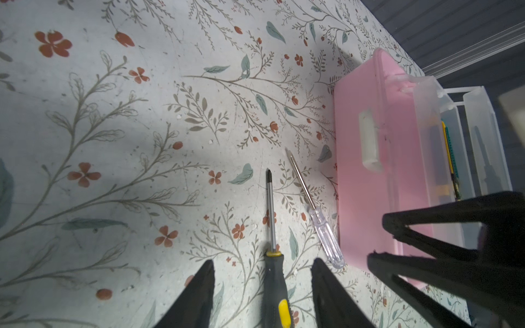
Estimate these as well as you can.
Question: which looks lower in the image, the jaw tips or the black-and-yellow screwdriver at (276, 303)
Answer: The black-and-yellow screwdriver at (276, 303).

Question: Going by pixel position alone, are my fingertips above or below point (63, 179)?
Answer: Below.

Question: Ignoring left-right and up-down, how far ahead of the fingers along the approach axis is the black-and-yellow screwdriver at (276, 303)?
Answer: 1.1 in.

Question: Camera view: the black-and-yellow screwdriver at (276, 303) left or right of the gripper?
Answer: Right.

